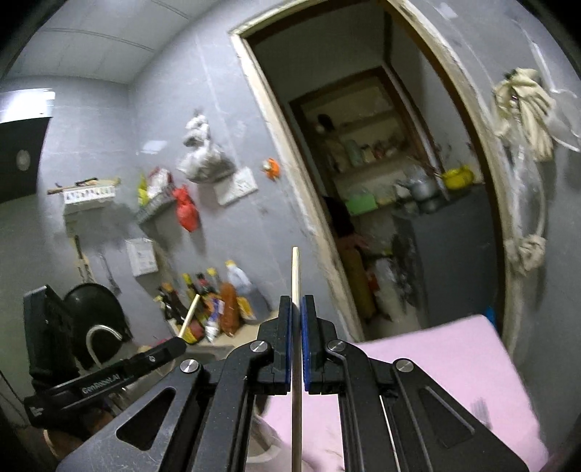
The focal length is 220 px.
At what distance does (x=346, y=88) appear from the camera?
5.342 feet

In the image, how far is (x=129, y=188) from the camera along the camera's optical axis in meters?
0.887

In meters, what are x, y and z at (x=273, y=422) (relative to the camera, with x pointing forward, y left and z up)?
(0.318, 0.036, -0.331)

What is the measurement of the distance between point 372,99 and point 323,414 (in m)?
2.220

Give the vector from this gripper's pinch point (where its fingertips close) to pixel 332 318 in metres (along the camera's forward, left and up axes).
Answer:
(0.674, -0.150, -0.241)

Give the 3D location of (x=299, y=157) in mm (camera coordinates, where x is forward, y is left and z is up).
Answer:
(748, -26, 312)

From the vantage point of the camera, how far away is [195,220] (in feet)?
2.801

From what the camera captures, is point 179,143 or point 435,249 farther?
point 435,249

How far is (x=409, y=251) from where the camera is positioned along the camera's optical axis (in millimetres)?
1206

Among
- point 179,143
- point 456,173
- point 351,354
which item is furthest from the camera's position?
point 456,173

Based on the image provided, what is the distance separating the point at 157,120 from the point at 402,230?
4.886ft

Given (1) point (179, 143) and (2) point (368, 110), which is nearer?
(1) point (179, 143)

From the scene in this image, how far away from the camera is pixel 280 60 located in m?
1.558

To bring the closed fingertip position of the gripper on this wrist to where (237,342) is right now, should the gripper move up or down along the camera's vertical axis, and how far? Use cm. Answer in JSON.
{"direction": "down", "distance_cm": 29.8}

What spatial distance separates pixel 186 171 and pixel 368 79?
1.804m

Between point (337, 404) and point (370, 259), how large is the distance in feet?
5.253

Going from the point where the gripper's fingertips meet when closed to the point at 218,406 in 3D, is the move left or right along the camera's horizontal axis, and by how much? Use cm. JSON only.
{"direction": "left", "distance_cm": 2.2}

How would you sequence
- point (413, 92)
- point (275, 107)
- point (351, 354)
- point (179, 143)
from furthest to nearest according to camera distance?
point (413, 92)
point (179, 143)
point (275, 107)
point (351, 354)

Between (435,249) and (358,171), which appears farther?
(358,171)

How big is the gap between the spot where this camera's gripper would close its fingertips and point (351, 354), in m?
0.058

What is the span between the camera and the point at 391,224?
5.948ft

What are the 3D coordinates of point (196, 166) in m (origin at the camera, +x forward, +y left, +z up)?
(0.722, 0.345, 0.285)

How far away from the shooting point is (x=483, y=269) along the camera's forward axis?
2.855 feet

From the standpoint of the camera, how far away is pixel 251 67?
0.662 metres

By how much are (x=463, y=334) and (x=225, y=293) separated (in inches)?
29.87

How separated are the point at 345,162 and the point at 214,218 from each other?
4.649 ft

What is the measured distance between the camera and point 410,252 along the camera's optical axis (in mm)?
1151
